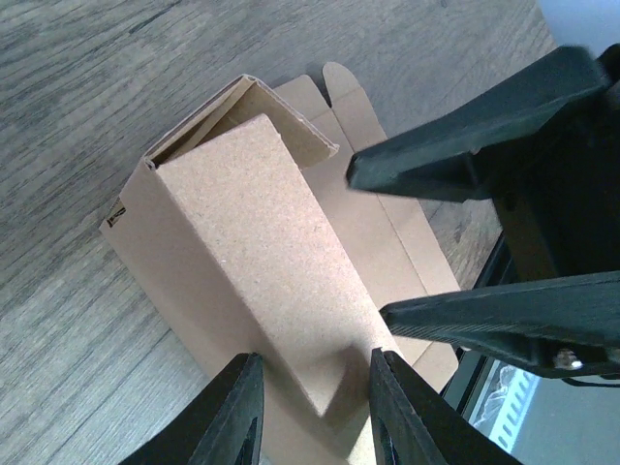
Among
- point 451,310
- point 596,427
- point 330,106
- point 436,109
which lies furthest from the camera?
point 596,427

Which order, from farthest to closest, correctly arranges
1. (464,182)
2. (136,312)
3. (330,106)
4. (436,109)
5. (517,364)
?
(436,109) > (330,106) > (136,312) > (464,182) > (517,364)

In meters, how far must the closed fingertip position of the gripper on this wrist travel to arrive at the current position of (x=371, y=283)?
0.176

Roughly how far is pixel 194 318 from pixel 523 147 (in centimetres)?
12.8

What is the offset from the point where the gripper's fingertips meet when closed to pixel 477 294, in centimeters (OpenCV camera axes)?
(4.2, -1.9, 0.4)

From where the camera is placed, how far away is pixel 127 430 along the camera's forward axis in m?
0.181

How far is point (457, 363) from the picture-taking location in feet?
1.013

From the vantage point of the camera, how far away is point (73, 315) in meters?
0.173

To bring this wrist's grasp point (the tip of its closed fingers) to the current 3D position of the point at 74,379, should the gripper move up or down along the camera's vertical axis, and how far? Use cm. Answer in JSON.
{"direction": "down", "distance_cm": 3.1}

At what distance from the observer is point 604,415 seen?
44.6 cm

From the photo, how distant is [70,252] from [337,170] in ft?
0.533

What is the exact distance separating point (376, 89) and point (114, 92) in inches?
7.11

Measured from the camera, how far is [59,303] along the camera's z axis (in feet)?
0.559

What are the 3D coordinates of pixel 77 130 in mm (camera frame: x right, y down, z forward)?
(-113, -50, 179)

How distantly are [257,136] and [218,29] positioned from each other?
0.176 meters

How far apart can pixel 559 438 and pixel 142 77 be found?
0.490 metres

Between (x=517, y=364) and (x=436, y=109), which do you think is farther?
(x=436, y=109)

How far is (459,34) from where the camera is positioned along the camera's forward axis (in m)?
0.347

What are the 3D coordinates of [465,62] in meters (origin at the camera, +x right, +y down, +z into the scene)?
(0.141, -0.161, 0.349)

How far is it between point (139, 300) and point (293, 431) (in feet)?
0.373

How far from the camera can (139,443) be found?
183 millimetres

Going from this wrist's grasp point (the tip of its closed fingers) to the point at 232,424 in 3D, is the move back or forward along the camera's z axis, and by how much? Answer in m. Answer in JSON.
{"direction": "back", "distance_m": 0.029}

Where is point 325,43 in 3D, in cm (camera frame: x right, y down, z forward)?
(0.8, -13.4, 26.3)

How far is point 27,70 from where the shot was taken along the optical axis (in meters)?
0.170

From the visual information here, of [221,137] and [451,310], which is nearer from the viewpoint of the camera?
[221,137]

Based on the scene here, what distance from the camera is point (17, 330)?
0.162 meters

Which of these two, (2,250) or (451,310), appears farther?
(2,250)
